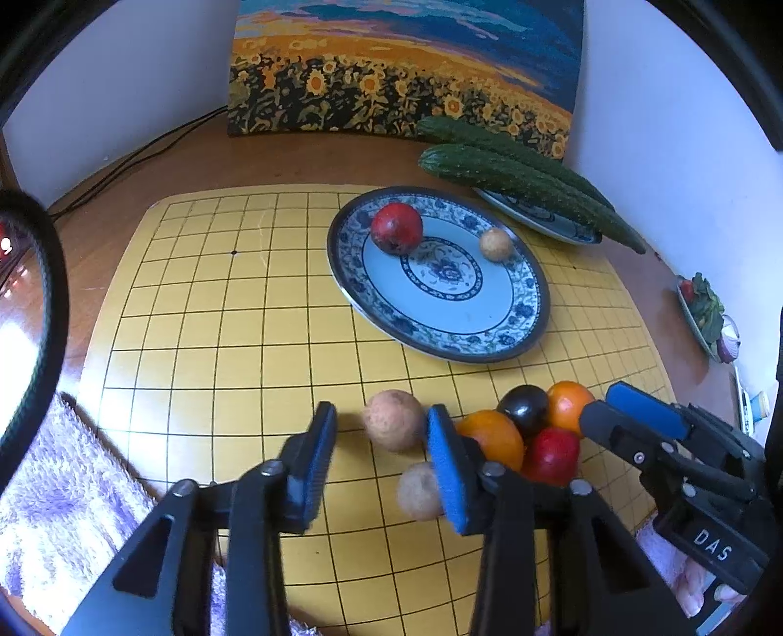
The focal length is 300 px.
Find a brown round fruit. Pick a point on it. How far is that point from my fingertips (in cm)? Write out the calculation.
Where the fingertips would meet: at (378, 411), depth ≈ 13.1 cm
Brown round fruit: at (392, 418), depth ≈ 10.9 cm
Ahead = object depth − fingertip depth = 10.9 − 13.1 = -2.2 cm
Right of the fingertips ≈ 0.6 cm
Down from the fingertips ≈ -0.3 cm
Distance = √(ahead² + right² + down²) = √((-2.2)² + 0.6² + (-0.3)²) = 2.3 cm
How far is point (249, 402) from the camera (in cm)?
12.4
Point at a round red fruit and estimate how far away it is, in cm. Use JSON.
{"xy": [395, 228], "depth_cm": 16.1}
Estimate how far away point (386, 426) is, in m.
0.11
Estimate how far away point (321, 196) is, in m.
0.21
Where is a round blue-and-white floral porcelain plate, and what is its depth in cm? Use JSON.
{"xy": [449, 303], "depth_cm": 17.1}
